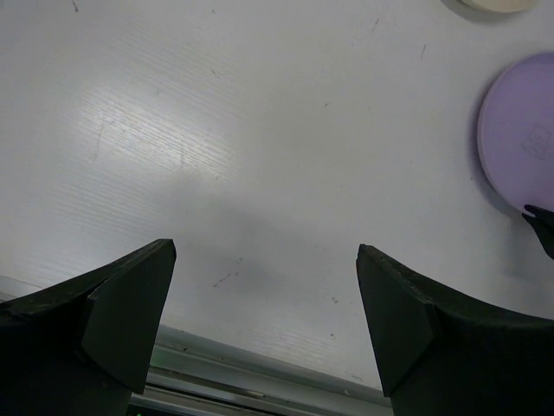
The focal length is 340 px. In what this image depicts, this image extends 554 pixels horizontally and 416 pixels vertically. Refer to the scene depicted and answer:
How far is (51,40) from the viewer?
0.29m

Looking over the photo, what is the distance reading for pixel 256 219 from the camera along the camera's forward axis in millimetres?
346

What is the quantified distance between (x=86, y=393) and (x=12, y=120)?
29.4 centimetres

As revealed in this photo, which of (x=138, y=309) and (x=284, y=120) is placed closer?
(x=138, y=309)

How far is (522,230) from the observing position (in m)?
0.44

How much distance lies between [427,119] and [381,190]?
99mm

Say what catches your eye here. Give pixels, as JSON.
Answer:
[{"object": "cream plate", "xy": [498, 4]}]

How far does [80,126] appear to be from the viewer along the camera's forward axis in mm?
298

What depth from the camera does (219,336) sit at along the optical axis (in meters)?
0.35

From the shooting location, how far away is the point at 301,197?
35.6 cm

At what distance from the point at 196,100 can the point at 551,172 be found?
0.46 metres

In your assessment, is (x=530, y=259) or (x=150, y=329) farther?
(x=530, y=259)

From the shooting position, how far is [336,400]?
398mm

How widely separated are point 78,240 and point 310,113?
25.3cm

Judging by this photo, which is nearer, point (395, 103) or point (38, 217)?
point (38, 217)

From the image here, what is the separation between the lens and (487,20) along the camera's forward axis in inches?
15.54

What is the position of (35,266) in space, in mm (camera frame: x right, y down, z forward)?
(-215, 49, 299)

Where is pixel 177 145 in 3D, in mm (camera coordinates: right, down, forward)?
(-93, -62, 320)
